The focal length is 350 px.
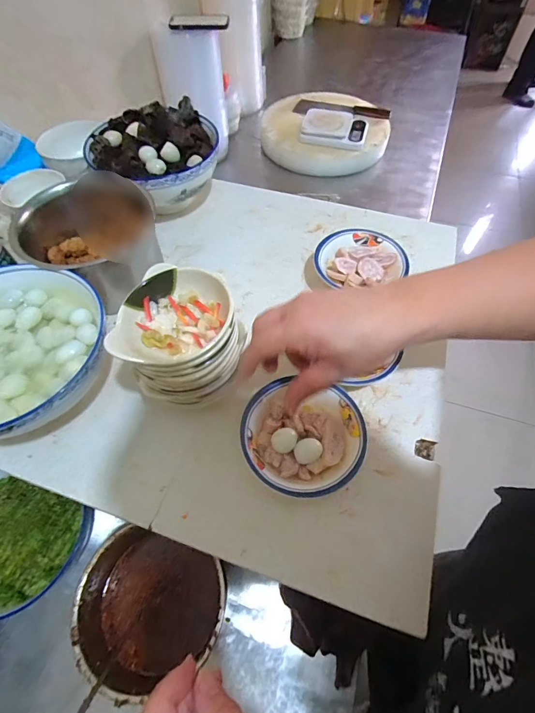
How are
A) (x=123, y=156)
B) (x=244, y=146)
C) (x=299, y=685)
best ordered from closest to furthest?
(x=299, y=685)
(x=123, y=156)
(x=244, y=146)

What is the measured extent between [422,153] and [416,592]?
4.181 feet

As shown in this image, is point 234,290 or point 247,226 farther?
point 247,226

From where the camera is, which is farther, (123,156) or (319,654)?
(123,156)

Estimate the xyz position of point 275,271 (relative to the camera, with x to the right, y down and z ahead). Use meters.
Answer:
(0.012, -0.129, 0.538)

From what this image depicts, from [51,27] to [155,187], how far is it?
51.2cm

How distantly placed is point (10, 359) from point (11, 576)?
30.4 cm

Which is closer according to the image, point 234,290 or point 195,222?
point 234,290

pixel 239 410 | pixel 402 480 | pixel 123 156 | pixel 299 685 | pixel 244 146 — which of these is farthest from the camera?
pixel 244 146

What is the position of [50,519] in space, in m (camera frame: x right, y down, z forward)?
(-0.297, 0.223, 0.485)

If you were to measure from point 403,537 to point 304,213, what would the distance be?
502mm

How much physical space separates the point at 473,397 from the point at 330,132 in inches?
49.19

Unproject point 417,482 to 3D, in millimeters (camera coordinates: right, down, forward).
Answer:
(156, 131, 368)

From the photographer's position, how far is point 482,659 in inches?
8.97

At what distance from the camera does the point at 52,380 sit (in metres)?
0.36

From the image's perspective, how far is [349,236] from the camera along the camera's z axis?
525mm

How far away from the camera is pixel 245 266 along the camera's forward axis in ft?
1.78

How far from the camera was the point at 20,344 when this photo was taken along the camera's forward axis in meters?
0.38

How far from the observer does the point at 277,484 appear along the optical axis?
338 mm

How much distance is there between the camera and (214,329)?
1.112 feet

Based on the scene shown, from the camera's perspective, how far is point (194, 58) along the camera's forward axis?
3.084 ft

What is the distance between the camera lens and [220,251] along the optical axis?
1.832 ft

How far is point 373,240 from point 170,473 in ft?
1.36
